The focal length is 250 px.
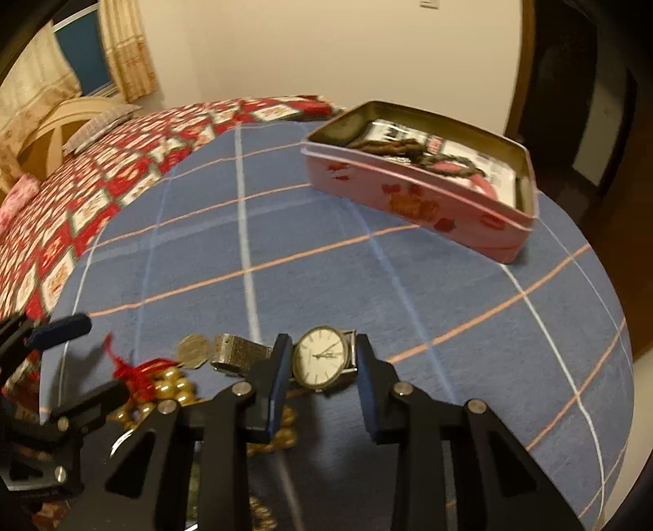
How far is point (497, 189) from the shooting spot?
197 mm

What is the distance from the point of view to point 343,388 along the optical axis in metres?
0.116

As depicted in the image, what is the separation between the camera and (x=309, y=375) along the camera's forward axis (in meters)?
0.109

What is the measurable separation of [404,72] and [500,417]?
137.9 centimetres

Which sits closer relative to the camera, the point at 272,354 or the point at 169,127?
the point at 272,354

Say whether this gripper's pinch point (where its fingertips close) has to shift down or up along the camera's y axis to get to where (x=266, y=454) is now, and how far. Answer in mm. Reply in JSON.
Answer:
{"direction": "down", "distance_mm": 48}

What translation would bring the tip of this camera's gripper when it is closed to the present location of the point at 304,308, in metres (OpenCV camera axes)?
(-0.009, -0.019, 0.017)

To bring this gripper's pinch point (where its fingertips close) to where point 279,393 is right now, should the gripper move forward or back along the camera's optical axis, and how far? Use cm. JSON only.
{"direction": "back", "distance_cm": 4.8}

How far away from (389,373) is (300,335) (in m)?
0.061

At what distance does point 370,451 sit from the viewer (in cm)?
9.5

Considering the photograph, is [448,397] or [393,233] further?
[393,233]

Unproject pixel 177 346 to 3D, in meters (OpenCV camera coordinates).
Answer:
(-0.088, 0.043, 0.135)

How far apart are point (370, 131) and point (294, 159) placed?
106mm

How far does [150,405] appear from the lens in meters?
0.101

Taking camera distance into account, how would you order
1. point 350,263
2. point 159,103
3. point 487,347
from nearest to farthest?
point 487,347 → point 350,263 → point 159,103

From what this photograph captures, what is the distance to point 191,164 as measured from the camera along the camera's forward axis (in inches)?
10.46

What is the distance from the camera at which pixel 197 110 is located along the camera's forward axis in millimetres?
551

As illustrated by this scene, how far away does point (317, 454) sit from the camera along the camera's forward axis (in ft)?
0.317

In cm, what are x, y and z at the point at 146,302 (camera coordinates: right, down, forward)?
(-13.0, 1.8, 15.6)

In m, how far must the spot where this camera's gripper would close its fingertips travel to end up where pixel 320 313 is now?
0.022

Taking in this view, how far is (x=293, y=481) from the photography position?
88mm

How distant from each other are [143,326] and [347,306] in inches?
5.60

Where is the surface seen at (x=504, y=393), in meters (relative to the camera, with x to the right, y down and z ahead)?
(0.104, 0.064, 0.100)

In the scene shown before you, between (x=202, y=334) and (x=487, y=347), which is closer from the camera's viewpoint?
(x=487, y=347)

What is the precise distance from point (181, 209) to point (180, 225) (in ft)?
0.080

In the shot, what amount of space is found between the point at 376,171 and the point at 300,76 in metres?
1.532

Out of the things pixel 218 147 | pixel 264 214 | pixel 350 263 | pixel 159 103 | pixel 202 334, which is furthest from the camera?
pixel 159 103
